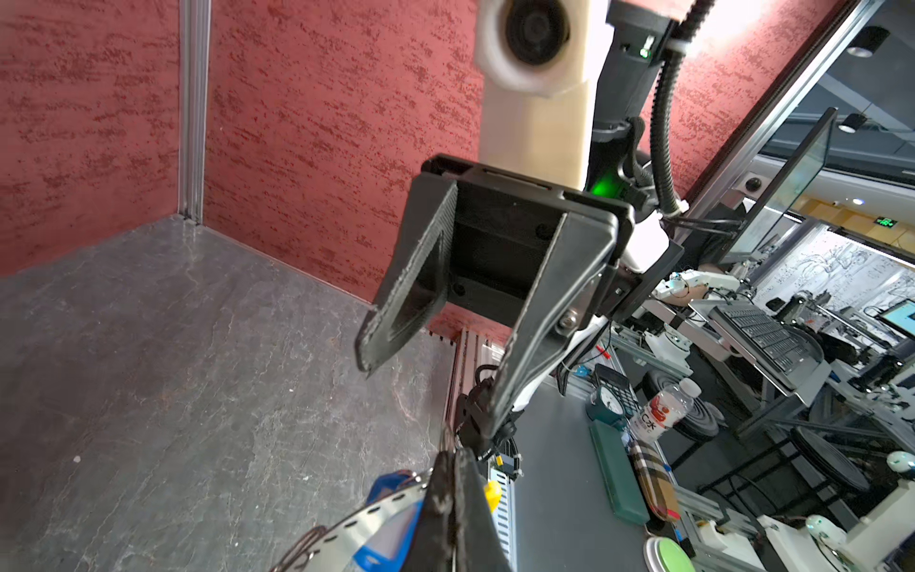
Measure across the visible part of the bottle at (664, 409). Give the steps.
Actual size ≈ 18.3 cm
Edges: (633, 436), (696, 384)
Size in pixels = sqrt((696 - 633)^2 + (436 - 384)^2) = 82 px
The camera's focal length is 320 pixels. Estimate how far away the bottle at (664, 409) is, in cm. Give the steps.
Depth = focal length * actual size / size in pixels = 320 * 18.3 / 82 = 71.4 cm
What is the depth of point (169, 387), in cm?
46.2
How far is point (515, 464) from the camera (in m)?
0.61
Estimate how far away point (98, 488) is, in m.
0.35
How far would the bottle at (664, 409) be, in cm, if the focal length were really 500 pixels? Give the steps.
Depth = focal length * actual size / size in pixels = 500 * 18.3 / 82 = 111.6 cm
